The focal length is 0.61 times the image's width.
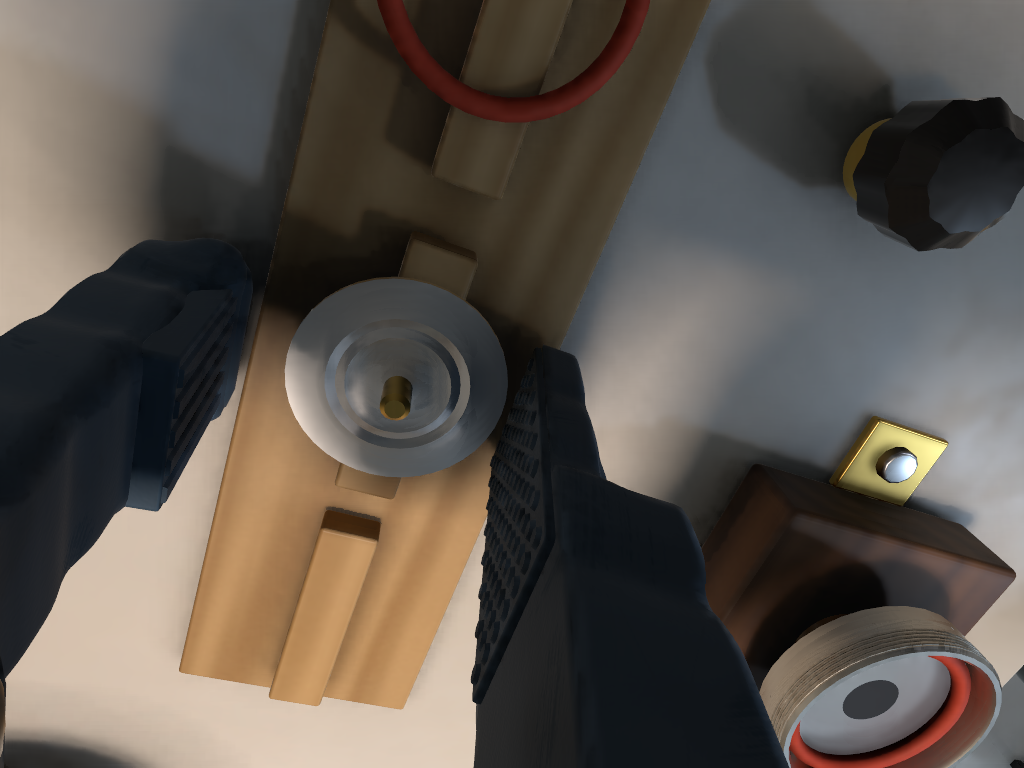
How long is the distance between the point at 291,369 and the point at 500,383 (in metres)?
0.043

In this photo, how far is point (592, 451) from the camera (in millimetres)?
100

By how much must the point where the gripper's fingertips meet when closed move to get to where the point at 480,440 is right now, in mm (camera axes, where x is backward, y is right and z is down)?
(3, -6, 8)

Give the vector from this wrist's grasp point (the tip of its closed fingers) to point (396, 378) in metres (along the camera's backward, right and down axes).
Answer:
(0.015, -0.023, -0.006)

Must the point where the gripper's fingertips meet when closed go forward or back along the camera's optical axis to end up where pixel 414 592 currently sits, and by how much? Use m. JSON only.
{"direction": "forward", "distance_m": 0.026}

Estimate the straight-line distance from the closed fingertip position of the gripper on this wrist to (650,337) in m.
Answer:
0.037

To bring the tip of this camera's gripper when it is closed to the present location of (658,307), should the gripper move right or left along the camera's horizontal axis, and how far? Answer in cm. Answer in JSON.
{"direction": "right", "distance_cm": 3.4}

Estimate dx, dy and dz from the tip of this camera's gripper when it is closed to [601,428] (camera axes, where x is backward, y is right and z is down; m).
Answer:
(-0.015, 0.023, 0.007)

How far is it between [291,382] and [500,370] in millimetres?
43

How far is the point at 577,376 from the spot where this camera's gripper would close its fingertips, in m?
0.023

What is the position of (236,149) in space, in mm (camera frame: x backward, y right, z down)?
(-124, -54, -46)

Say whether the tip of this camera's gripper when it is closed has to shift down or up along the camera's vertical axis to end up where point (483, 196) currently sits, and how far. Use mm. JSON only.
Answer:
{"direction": "up", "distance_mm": 42}

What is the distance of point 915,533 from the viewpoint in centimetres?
16.3

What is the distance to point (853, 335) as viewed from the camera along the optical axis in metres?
0.155

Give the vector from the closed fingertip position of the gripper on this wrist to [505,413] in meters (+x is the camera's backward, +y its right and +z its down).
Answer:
(-0.005, -0.001, 0.002)

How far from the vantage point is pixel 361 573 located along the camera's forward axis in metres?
0.156

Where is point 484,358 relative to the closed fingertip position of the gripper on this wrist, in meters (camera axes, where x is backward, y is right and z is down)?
(0.012, -0.005, -0.010)

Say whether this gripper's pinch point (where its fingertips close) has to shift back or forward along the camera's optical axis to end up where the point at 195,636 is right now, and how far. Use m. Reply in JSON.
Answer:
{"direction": "forward", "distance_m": 0.025}

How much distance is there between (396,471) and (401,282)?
4.4cm

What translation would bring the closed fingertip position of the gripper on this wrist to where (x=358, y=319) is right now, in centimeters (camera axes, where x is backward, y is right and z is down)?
(1.8, -3.0, -1.7)
